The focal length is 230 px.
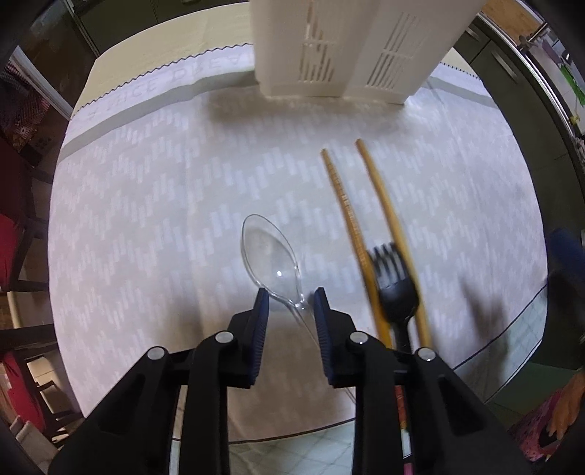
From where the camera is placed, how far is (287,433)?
11.7 cm

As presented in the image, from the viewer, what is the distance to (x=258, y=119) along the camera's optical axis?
5.79 inches

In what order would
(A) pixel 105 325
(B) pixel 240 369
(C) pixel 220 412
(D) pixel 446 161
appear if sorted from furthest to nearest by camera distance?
(D) pixel 446 161 > (A) pixel 105 325 > (B) pixel 240 369 > (C) pixel 220 412

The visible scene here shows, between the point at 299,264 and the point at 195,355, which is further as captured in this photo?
the point at 299,264

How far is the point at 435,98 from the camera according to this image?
16.8 centimetres

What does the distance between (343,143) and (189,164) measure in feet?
0.362

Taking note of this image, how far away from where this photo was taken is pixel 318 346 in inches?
5.06

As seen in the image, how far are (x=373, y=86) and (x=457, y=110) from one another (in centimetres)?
13.0

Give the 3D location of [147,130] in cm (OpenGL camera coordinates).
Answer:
(-11.8, 9.0, -14.1)

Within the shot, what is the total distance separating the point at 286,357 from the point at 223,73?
23.0 centimetres

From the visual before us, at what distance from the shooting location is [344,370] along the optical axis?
0.066 metres

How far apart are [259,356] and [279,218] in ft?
0.272

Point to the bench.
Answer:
(164, 40)

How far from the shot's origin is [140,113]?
14.4 cm

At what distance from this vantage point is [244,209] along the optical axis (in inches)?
5.40

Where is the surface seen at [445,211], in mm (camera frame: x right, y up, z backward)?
(124, 23, -148)

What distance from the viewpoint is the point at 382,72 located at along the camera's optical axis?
0.121 meters

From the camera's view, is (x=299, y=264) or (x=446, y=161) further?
(x=446, y=161)
